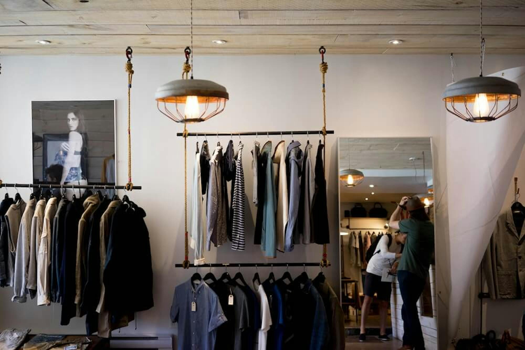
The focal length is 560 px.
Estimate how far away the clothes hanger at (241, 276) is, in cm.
436.3
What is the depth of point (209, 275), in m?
4.383
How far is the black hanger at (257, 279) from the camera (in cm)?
437.1
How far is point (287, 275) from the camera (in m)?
4.363
